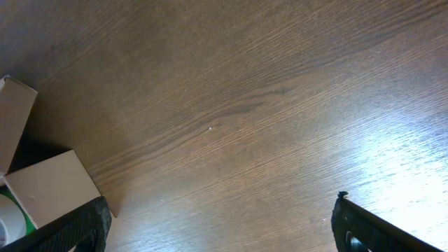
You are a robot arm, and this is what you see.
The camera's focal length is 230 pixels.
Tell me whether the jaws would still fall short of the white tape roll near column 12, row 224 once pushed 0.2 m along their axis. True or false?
False.
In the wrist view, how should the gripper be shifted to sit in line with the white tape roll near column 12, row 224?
0.306 m to the left, 0.197 m down.
